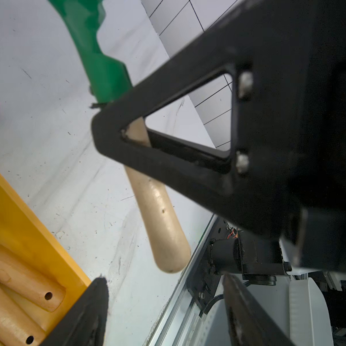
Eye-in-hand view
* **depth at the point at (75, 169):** 25 centimetres
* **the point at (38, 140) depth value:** 23 centimetres
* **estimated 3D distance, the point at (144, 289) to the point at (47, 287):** 16 centimetres
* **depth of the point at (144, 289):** 29 centimetres
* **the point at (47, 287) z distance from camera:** 17 centimetres
